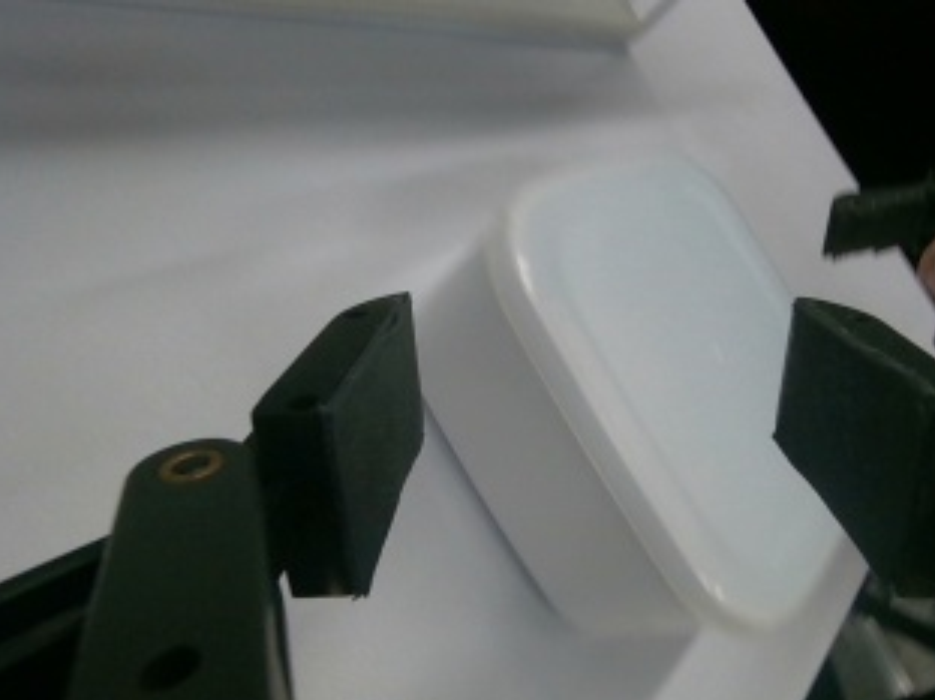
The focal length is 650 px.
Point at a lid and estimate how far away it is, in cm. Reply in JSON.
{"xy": [635, 283], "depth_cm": 16.9}
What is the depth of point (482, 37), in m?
0.28
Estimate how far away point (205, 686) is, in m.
0.05
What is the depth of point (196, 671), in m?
0.05
